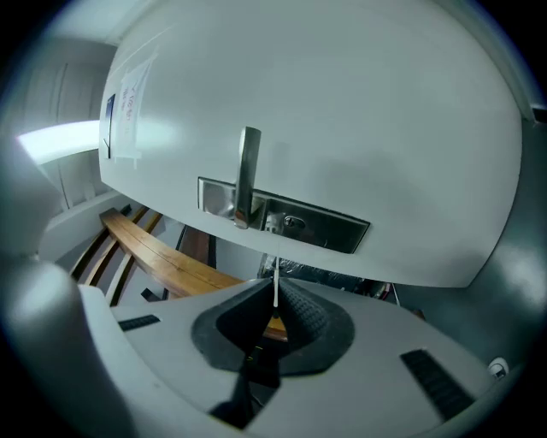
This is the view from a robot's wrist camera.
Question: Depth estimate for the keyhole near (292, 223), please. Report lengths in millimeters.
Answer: 230 mm.

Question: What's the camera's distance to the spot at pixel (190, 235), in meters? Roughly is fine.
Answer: 0.89 m.

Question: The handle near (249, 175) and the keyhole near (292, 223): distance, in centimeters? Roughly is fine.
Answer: 12 cm.

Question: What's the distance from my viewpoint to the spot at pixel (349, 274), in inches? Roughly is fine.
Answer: 10 in.

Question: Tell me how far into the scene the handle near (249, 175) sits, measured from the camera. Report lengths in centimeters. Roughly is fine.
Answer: 15 cm.

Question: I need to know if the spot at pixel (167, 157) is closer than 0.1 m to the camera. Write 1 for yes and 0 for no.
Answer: 0

